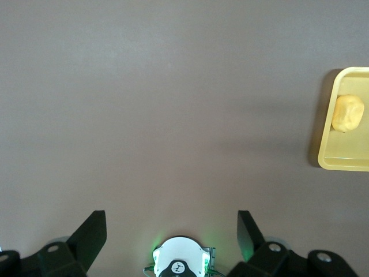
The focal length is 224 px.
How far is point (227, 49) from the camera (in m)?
0.546
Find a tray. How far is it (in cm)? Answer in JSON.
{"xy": [327, 162], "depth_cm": 59.8}
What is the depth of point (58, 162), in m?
0.676
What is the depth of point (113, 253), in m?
0.755
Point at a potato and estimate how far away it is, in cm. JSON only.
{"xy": [348, 112], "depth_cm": 52.3}
